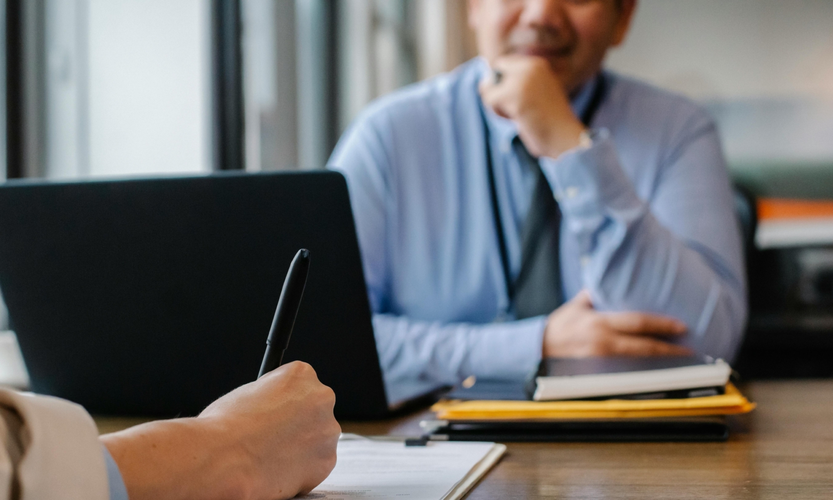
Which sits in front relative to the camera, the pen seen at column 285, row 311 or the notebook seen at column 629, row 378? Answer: The pen
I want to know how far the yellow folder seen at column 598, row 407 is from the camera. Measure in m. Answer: 1.022 metres
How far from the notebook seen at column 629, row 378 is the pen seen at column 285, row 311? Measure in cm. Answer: 32.6 centimetres
